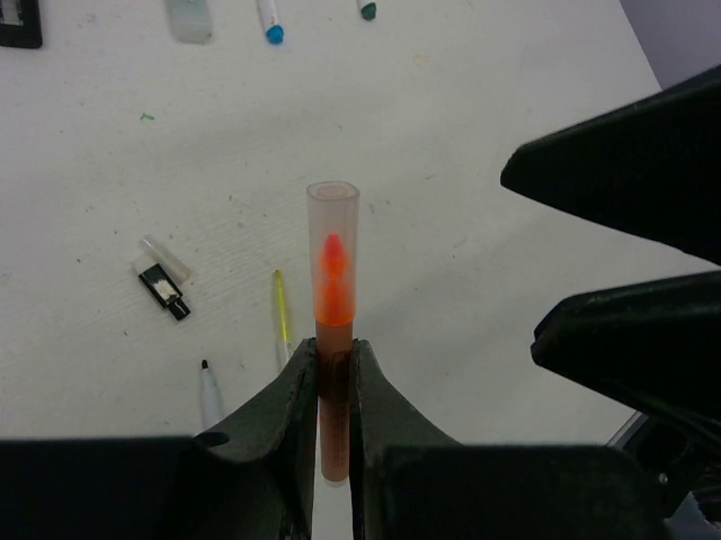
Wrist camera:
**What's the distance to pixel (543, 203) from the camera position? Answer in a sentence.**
It's 13.1 centimeters away.

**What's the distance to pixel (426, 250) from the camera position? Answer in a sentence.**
It's 33.8 centimeters away.

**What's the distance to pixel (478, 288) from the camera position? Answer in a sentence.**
It's 35.3 centimeters away.

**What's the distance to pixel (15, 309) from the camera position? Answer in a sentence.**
It's 22.1 centimeters away.

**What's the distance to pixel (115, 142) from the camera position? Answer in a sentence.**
It's 25.7 centimeters away.

